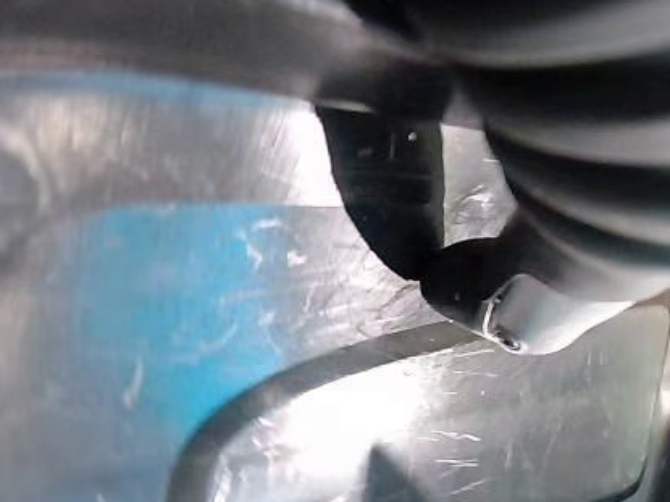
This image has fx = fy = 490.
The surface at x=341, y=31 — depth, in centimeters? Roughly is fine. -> 8cm
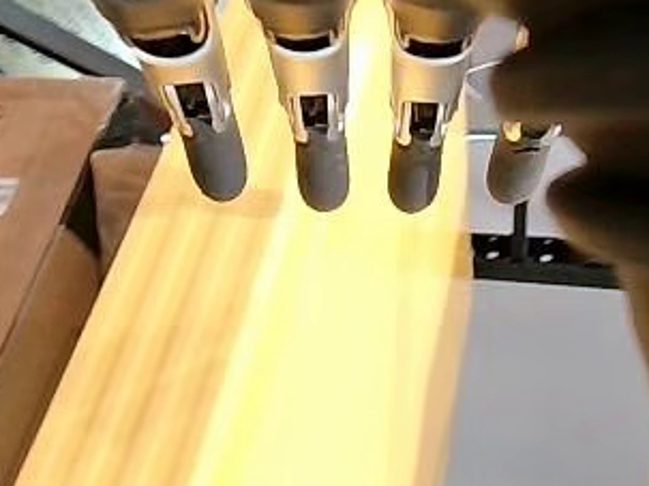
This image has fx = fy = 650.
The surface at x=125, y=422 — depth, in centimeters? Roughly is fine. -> 15cm
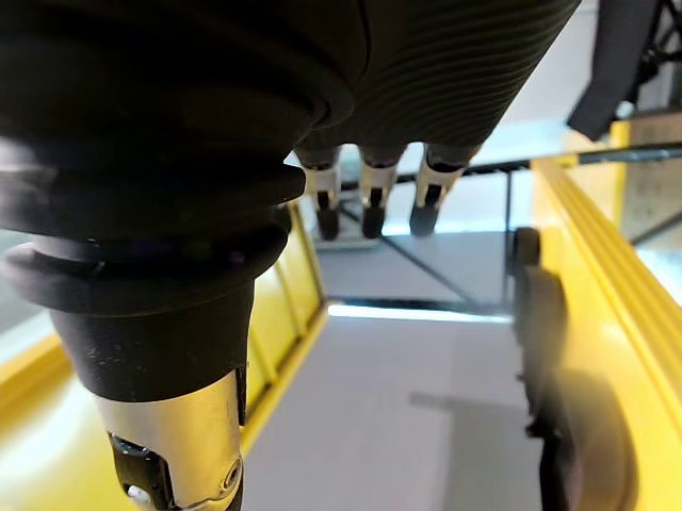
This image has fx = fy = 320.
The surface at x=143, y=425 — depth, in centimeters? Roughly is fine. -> 7cm
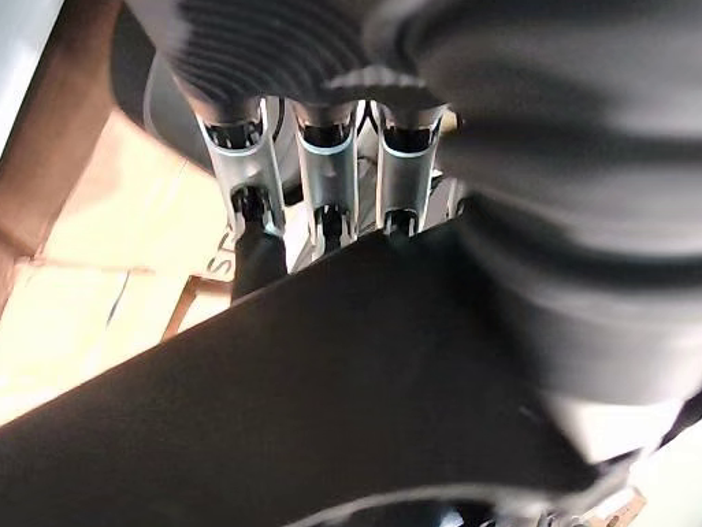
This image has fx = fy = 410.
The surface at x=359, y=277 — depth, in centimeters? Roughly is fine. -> 9cm
